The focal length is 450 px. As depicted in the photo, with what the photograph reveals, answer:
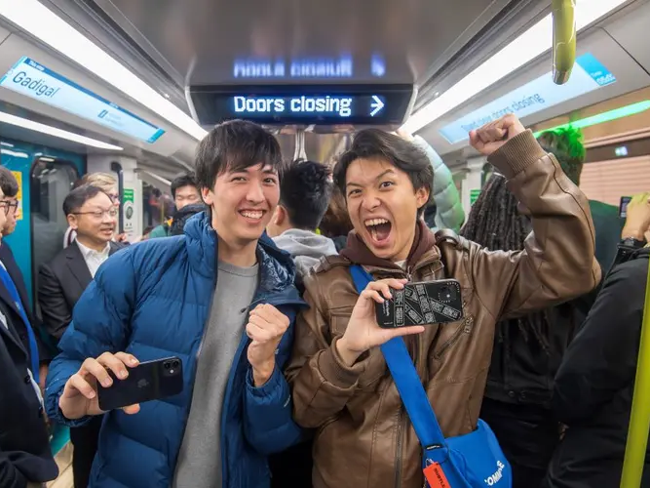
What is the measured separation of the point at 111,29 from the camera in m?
1.93

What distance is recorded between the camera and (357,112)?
2670 mm

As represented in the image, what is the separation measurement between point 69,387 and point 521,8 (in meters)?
2.11

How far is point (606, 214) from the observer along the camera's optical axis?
2.39 metres

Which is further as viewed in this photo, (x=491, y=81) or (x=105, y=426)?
(x=491, y=81)

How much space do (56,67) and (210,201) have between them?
1.66 m

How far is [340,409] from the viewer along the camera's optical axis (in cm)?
146

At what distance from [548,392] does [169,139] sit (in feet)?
14.3

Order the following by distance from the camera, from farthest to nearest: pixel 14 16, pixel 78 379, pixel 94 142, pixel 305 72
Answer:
pixel 94 142, pixel 305 72, pixel 14 16, pixel 78 379

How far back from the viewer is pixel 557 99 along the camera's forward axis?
127 inches

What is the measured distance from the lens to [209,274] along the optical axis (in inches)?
60.2

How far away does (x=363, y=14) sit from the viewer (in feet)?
5.75

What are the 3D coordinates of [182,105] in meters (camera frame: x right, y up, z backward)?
(-1.14, 1.10, -3.51)

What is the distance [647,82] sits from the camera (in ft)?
8.73

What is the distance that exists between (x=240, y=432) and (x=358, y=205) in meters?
0.88

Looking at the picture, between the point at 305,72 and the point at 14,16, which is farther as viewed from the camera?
the point at 305,72

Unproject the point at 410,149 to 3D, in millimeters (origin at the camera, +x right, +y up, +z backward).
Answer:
(299, 334, -1632)

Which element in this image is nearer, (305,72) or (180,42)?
(180,42)

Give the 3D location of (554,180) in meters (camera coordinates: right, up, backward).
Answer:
(0.71, 0.20, -1.47)

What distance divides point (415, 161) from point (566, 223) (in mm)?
508

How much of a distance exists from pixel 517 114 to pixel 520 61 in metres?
1.05

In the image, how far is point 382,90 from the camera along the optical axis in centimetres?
265

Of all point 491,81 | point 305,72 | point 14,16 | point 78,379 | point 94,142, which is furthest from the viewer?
point 94,142
